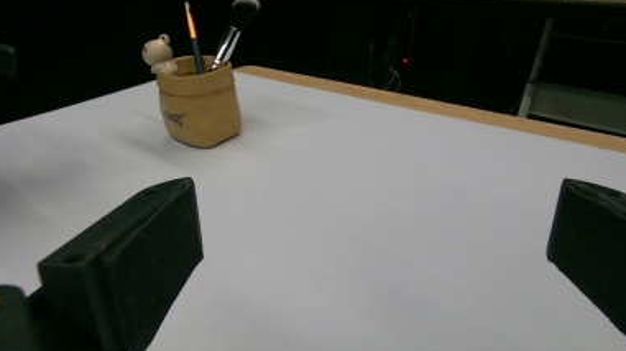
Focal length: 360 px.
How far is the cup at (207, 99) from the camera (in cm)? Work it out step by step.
True span ≈ 7.9 cm
Edges: (160, 108), (236, 94)
Span in the image = sqrt((236 - 160)^2 + (108 - 94)^2) = 77 px
Depth = focal length * true span / span in the image = 360 * 7.9 / 77 = 36.9 cm
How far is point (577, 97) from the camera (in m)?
1.444
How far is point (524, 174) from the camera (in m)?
0.319
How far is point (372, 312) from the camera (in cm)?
19.9
